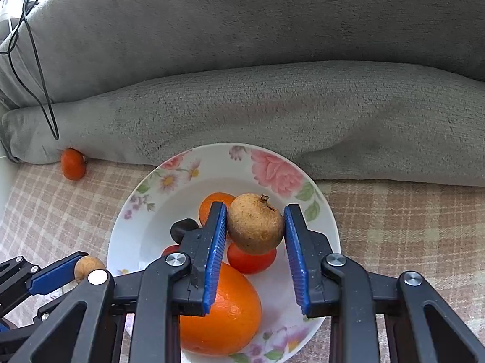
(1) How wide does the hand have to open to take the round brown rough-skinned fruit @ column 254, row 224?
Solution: ~0.9in
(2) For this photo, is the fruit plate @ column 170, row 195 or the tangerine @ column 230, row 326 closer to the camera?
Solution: the tangerine
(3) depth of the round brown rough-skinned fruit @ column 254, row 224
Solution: ~4.4in
